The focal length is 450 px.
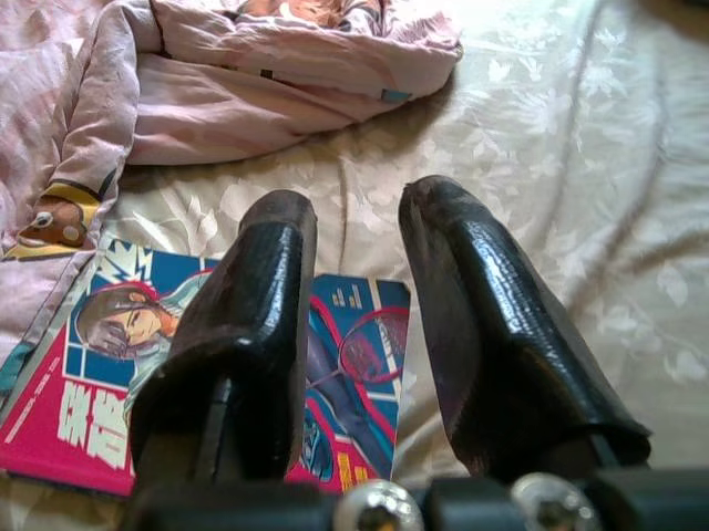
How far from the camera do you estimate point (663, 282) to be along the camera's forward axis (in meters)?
0.329

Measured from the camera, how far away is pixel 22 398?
0.248 meters

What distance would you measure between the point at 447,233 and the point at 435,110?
407mm

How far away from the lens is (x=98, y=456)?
23.2 cm

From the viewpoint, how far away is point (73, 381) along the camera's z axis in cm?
25.6

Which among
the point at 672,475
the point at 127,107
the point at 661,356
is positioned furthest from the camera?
the point at 127,107

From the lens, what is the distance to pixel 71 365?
0.261m

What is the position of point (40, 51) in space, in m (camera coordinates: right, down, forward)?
(-0.253, -0.172, 0.363)

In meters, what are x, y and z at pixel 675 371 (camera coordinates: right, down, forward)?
(0.214, 0.073, 0.287)

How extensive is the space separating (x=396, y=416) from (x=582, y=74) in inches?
18.18

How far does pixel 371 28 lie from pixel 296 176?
208 mm

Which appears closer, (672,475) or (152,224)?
(672,475)

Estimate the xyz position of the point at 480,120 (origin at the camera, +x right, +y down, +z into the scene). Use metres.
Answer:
(0.131, -0.141, 0.442)

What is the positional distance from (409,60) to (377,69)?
3.2cm

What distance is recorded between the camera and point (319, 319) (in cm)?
28.6

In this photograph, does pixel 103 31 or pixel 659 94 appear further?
pixel 659 94

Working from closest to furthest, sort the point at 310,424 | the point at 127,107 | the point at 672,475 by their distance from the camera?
the point at 672,475 < the point at 310,424 < the point at 127,107

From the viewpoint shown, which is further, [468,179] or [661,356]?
[468,179]

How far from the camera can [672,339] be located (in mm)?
301

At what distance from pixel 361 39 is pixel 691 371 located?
13.82 inches

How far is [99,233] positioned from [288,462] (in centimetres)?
30.3

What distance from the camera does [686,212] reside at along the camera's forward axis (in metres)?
0.373

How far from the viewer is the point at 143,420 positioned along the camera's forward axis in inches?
2.76
